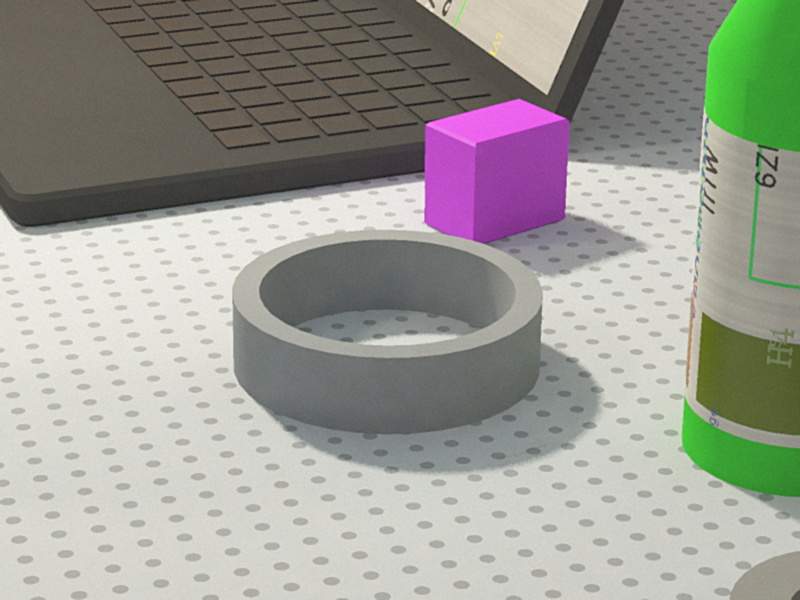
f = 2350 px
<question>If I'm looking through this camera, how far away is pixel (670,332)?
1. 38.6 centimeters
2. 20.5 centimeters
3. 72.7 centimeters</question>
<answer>3</answer>
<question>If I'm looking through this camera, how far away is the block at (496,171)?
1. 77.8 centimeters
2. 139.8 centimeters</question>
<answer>1</answer>
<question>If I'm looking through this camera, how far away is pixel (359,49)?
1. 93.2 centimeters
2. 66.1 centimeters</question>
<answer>1</answer>
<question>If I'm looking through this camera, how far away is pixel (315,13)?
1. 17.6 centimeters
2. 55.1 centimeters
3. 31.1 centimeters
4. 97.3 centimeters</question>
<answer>4</answer>
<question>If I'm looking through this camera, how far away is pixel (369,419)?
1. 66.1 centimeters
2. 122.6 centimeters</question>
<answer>1</answer>
